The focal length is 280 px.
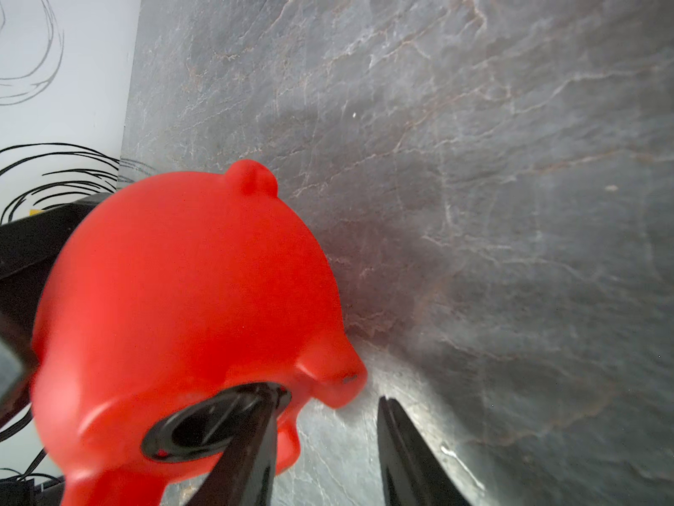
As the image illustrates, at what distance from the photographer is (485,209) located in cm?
10.0

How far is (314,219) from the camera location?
0.153m

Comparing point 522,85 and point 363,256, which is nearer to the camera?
point 522,85

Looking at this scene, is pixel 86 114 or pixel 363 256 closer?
pixel 363 256

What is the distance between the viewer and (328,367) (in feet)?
0.280

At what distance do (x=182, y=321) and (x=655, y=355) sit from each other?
0.388ft

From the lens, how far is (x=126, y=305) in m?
0.069

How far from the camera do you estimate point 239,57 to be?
0.713ft

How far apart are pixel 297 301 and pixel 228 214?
32 mm

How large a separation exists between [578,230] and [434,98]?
0.067 meters

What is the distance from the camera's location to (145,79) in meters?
0.380

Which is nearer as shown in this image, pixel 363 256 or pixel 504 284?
pixel 504 284

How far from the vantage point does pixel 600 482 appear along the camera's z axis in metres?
0.078

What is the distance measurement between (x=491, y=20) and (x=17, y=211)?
651 mm

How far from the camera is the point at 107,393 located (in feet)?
0.209

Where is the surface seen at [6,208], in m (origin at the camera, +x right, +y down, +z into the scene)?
(-0.517, -0.064, 0.418)

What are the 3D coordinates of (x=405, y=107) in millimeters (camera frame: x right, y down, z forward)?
(29, -58, 122)

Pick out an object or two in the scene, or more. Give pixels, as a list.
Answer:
- black belly plug [200,432]
